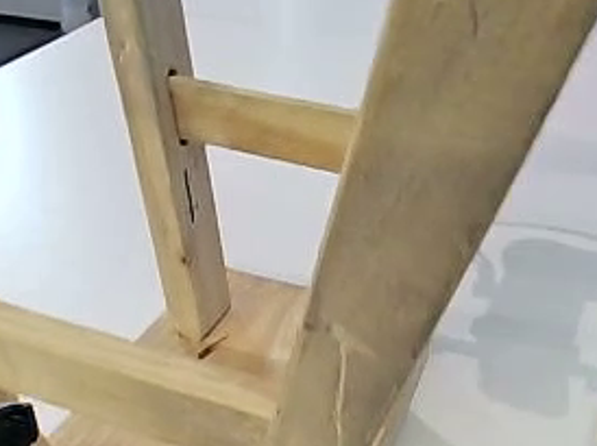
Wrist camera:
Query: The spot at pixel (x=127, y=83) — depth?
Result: about 26.9 centimetres
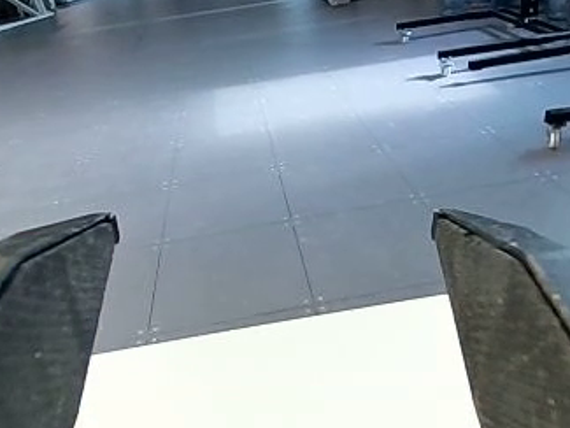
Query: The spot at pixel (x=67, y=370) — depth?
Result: about 8.2 centimetres
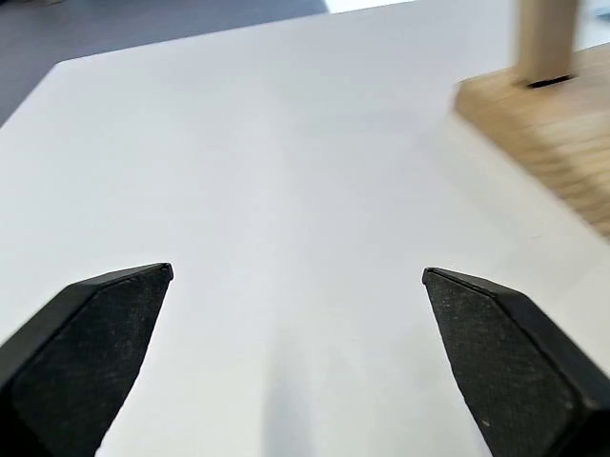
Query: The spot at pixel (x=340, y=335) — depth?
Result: about 14.4 centimetres
